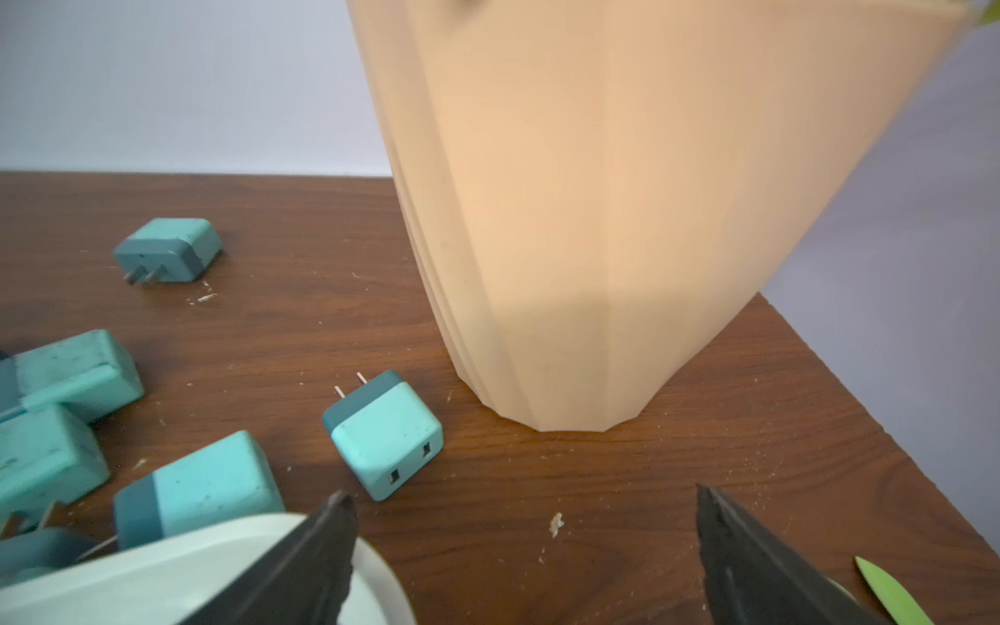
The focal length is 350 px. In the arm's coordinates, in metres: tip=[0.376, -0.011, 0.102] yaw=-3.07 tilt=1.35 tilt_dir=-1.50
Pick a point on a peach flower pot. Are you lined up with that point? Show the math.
Peach flower pot: at (621, 216)
Spot straight below the gripper: (511, 610)
Gap right in the image ≈ 0.025 m
Gap up in the image ≈ 0.049 m
Image right, in the arm's axes = (cos(yaw), sin(yaw)) = (cos(-3.07), sin(-3.07)) = (-0.997, -0.072)
Image up, in the arm's axes = (-sin(yaw), cos(yaw)) = (0.072, -0.997)
Move = gap right × image right + gap up × image up = 0.025 × (-0.997, -0.072) + 0.049 × (0.072, -0.997) = (-0.021, -0.051) m
Goal = tip + move = (0.376, -0.011) + (-0.021, -0.051) = (0.355, -0.062) m
Distance to move = √((-0.021)² + (-0.051)²) = 0.055 m
Lined up (within 0.02 m)? 0.055 ≥ 0.02, so no
